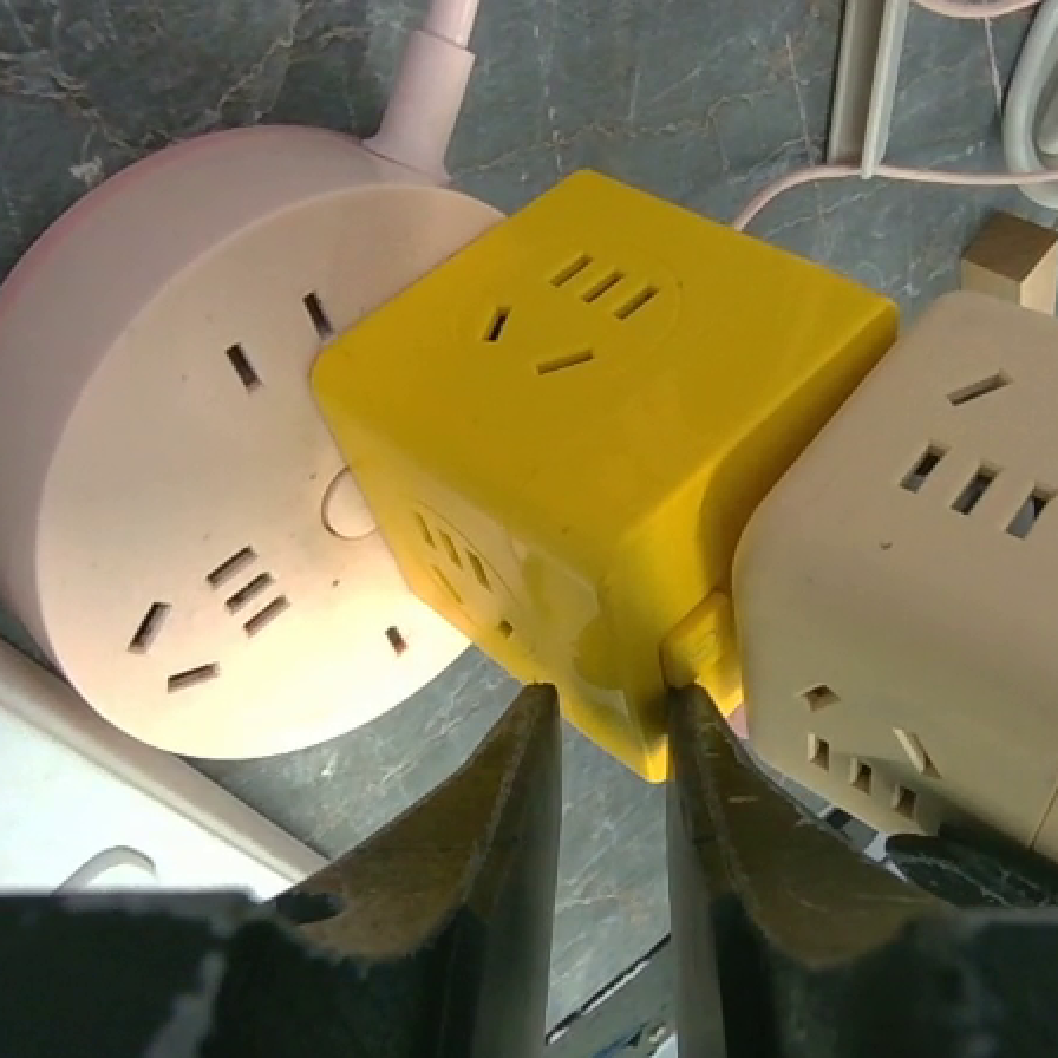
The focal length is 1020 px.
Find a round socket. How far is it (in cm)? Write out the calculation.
Position in the image: (230, 624)
Edge pixels: (191, 753), (240, 129)
Size in the image = sqrt((240 - 191)**2 + (753 - 129)**2) = 626 px
Real size ~ 9.4 cm
Distance from the camera = focal length * real size / size in the image = 1020 * 9.4 / 626 = 15.3 cm
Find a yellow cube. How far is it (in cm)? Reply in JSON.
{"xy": [584, 390], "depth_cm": 13.0}
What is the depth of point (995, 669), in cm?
10.4
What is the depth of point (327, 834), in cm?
25.1
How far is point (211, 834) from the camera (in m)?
0.176
